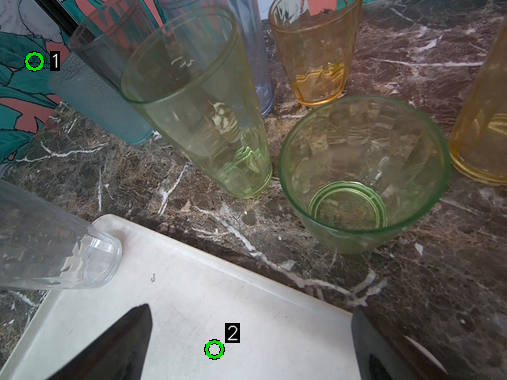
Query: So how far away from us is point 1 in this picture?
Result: Roughly 50.9 cm
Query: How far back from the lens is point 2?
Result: Roughly 17.8 cm
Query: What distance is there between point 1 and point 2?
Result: Roughly 72.5 cm
